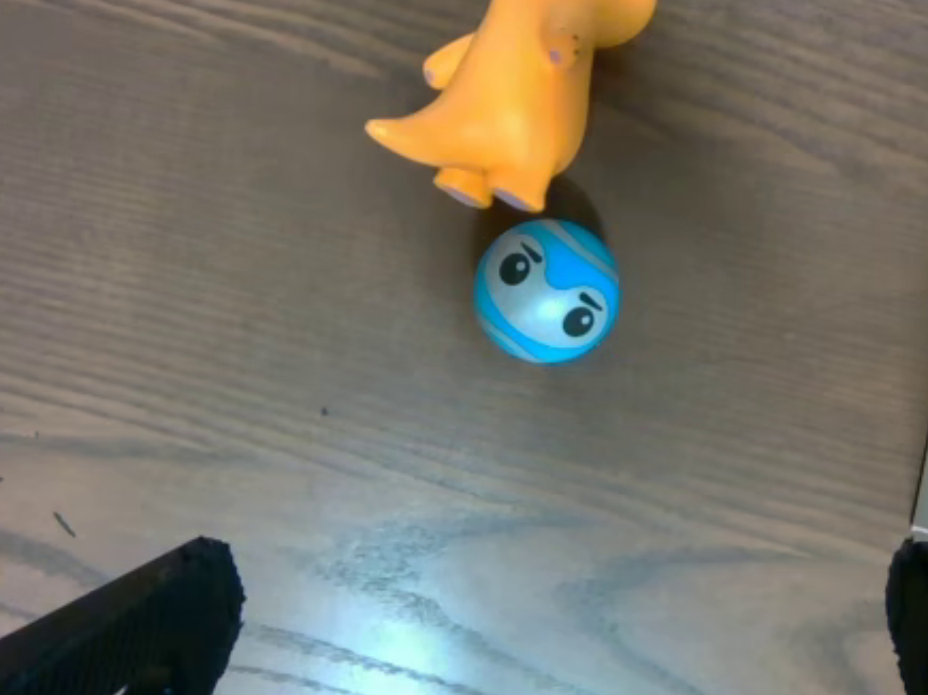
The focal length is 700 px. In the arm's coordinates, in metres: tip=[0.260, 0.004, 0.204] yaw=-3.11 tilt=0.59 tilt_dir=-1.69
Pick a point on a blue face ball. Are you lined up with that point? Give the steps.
Blue face ball: pixel (547, 297)
Where the gripper would land: (503, 468)
Error right in the image ≈ 0.013 m
Error up in the image ≈ 0.067 m
Image right, in the arm's axes = (cos(yaw), sin(yaw)) = (cos(-3.11), sin(-3.11)) = (-1.000, -0.032)
Image up, in the arm's axes = (-sin(yaw), cos(yaw)) = (0.032, -1.000)
Move = error right · image right + error up · image up = 0.013 · (-1.000, -0.032) + 0.067 · (0.032, -1.000) = (-0.011, -0.067) m
New position = tip + move = (0.260, 0.004) + (-0.011, -0.067) = (0.249, -0.063) m
Length of the move = √((-0.011)² + (-0.067)²) = 0.068 m
Lined up (within 0.02 m)? 0.068 ≥ 0.02, so no
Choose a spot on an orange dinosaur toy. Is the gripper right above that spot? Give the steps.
Orange dinosaur toy: pixel (496, 131)
Where the gripper would land: (503, 468)
Error right in the image ≈ -0.008 m
Error up in the image ≈ 0.130 m
Image right, in the arm's axes = (cos(yaw), sin(yaw)) = (cos(-3.11), sin(-3.11)) = (-1.000, -0.032)
Image up, in the arm's axes = (-sin(yaw), cos(yaw)) = (0.032, -1.000)
Move = error right · image right + error up · image up = -0.008 · (-1.000, -0.032) + 0.130 · (0.032, -1.000) = (0.012, -0.130) m
New position = tip + move = (0.260, 0.004) + (0.012, -0.130) = (0.272, -0.126) m
Length of the move = √(0.012² + (-0.130)²) = 0.131 m
Lined up (within 0.02 m)? 0.131 ≥ 0.02, so no
